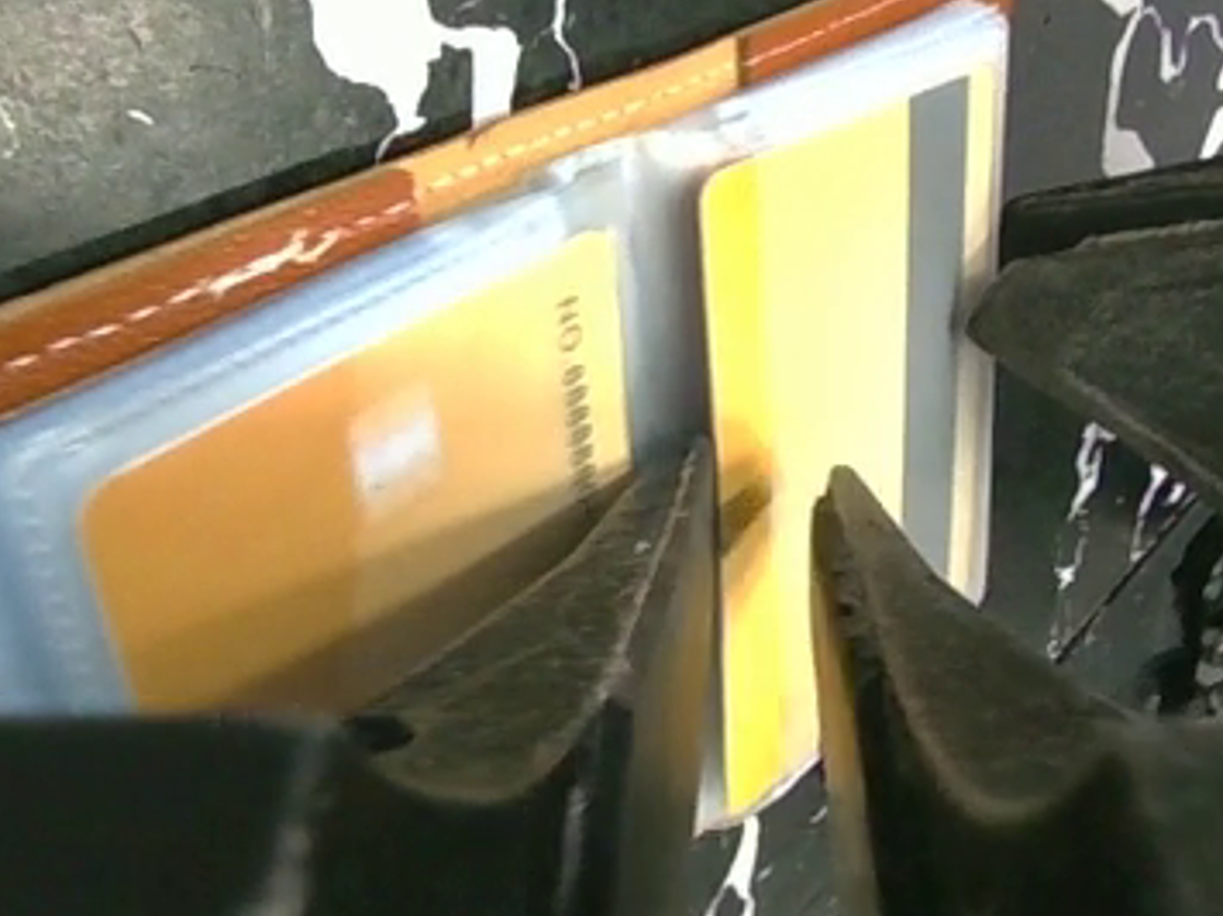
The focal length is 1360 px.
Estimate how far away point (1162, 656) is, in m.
0.345
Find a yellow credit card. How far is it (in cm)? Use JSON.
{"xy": [304, 549], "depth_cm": 10.8}
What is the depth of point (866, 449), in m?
0.171
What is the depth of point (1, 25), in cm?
8.9
